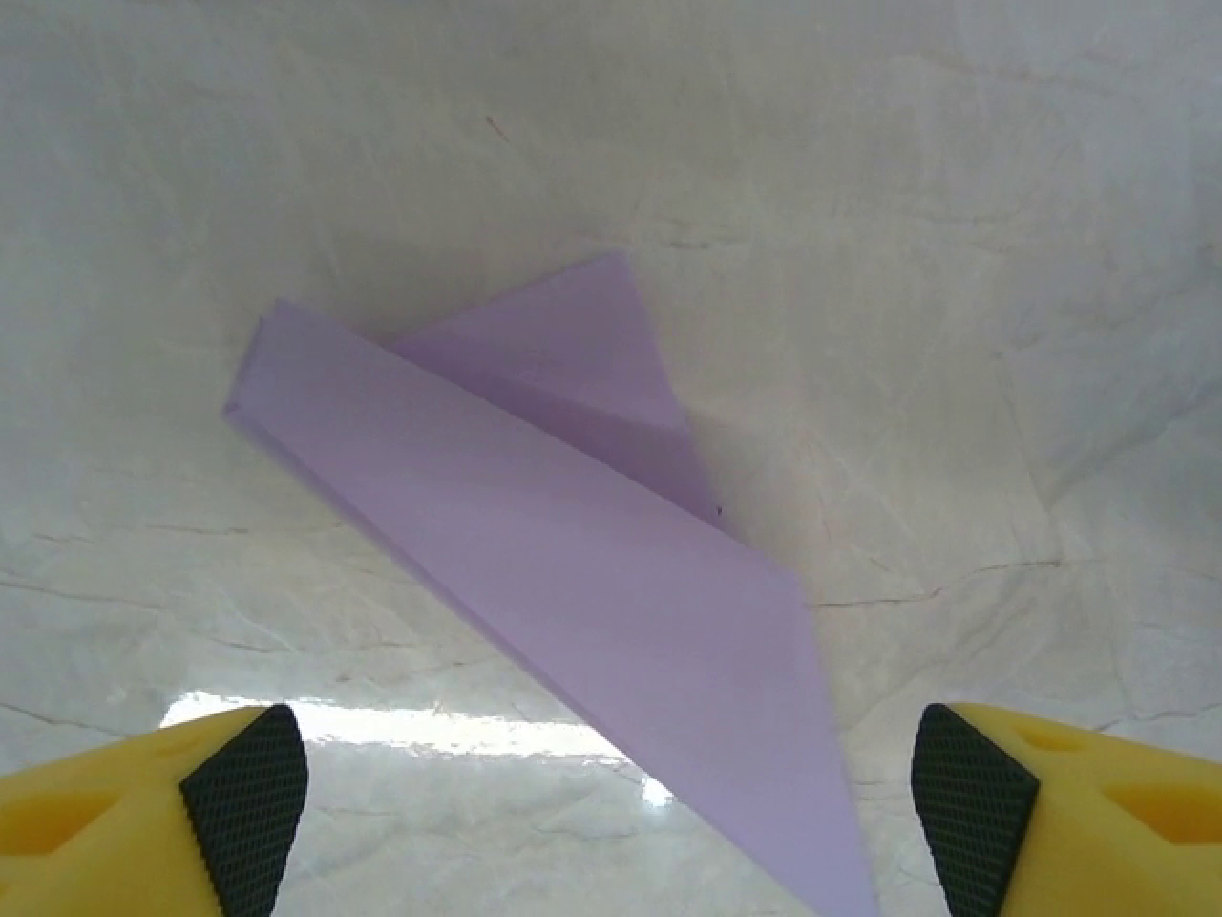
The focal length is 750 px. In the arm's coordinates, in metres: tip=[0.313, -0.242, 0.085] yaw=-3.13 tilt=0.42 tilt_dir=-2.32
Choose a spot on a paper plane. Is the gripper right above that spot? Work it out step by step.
Paper plane: at (573, 572)
Where the gripper would land: (512, 588)
Offset right in the picture ≈ 0.013 m
Offset up in the picture ≈ 0.003 m
Picture right, in the arm's axes = (cos(yaw), sin(yaw)) = (cos(-3.13), sin(-3.13)) = (-1.000, -0.012)
Picture up, in the arm's axes = (-sin(yaw), cos(yaw)) = (0.012, -1.000)
Move = offset right × picture right + offset up × picture up = 0.013 × (-1.000, -0.012) + 0.003 × (0.012, -1.000) = (-0.013, -0.003) m
Goal = tip + move = (0.313, -0.242) + (-0.013, -0.003) = (0.300, -0.245) m
Length of the move = √((-0.013)² + (-0.003)²) = 0.013 m
Lined up (within 0.02 m)? 0.013 < 0.02, so yes
